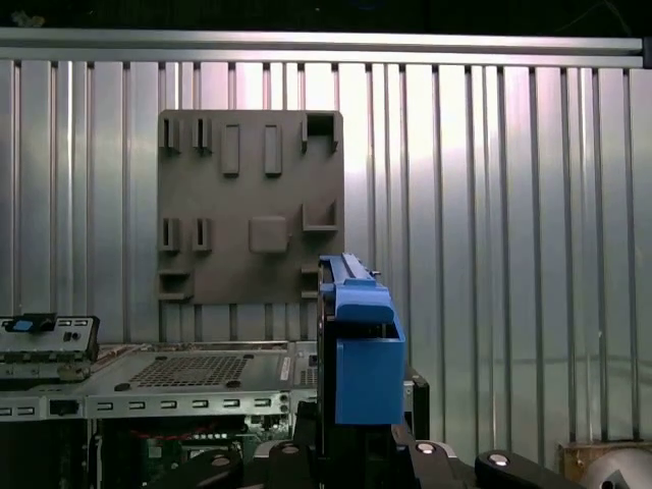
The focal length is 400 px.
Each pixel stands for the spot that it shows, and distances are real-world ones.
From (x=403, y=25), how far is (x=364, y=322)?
141.1cm

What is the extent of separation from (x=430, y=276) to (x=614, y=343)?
24.1 cm

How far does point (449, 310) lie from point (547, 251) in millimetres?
138

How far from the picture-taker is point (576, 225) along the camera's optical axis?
480mm

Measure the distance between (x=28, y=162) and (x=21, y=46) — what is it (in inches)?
5.21

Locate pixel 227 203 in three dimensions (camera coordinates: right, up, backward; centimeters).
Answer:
(-11.0, 5.2, -44.9)

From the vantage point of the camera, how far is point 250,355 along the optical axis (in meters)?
0.388

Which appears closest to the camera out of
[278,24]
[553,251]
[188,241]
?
[188,241]

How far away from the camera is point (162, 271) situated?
0.406 metres

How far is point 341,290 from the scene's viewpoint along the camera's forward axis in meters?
0.123

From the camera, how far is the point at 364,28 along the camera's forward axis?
1281 mm

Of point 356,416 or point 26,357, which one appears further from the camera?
point 26,357

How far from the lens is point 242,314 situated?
455 millimetres

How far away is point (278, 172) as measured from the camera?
0.444 m

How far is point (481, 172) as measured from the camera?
0.475 metres

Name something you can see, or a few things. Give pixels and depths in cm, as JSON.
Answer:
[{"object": "grey fixture plate", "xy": [250, 209], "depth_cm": 45.0}, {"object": "case", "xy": [184, 378], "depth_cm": 31.4}]

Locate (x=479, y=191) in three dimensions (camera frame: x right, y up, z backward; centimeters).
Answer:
(18.0, 6.9, -47.5)

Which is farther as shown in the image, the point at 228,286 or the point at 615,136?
the point at 615,136
